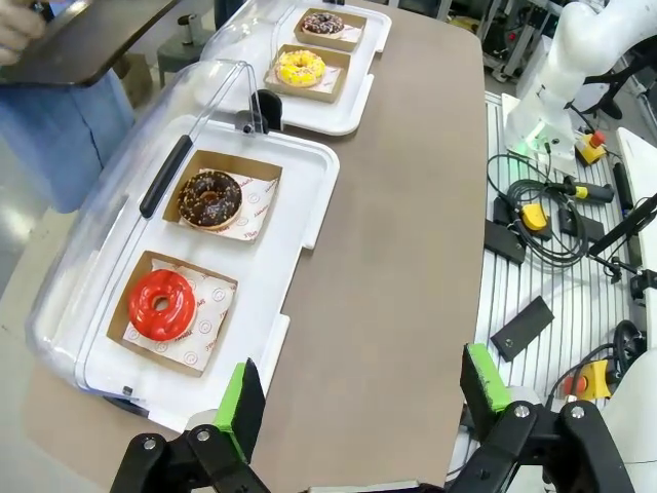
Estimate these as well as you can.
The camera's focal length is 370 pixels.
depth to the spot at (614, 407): 30.8 centimeters
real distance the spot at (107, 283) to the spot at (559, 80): 92.4 centimeters
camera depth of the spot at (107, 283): 28.3 centimeters
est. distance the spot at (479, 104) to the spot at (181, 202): 61.6 centimeters
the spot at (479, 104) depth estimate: 70.1 centimeters
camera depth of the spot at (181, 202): 49.8 centimeters
